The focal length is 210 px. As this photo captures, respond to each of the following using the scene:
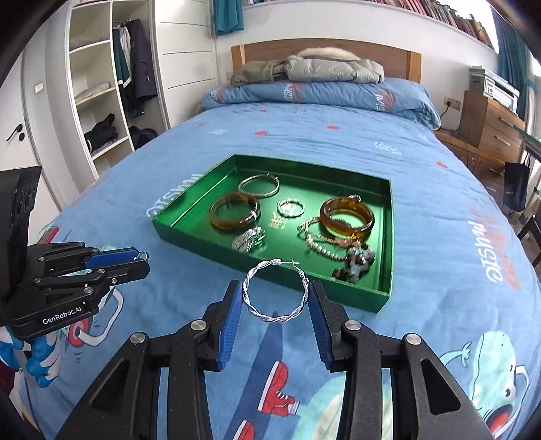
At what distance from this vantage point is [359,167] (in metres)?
0.411

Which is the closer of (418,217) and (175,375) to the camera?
(175,375)

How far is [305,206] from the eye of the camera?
0.307 meters

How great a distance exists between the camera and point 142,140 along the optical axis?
1.248m

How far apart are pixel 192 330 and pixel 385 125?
976mm

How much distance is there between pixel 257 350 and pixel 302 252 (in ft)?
0.405

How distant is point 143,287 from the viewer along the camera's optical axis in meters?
0.220

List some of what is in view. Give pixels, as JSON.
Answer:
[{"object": "large twisted silver hoop", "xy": [251, 303]}, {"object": "beaded chain", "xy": [322, 249]}]

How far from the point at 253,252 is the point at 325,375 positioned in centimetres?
15.9

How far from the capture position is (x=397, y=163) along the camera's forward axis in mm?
438

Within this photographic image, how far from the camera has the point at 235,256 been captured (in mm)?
213

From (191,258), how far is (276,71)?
1297 mm

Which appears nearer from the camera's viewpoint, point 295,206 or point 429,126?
point 295,206

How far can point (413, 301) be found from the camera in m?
0.182

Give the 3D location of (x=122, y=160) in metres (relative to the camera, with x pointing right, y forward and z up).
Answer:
(-0.636, 0.661, 0.291)

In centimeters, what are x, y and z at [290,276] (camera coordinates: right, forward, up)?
(1.4, 19.4, -4.3)

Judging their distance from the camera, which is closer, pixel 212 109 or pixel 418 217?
pixel 418 217

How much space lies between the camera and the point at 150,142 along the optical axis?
0.796m
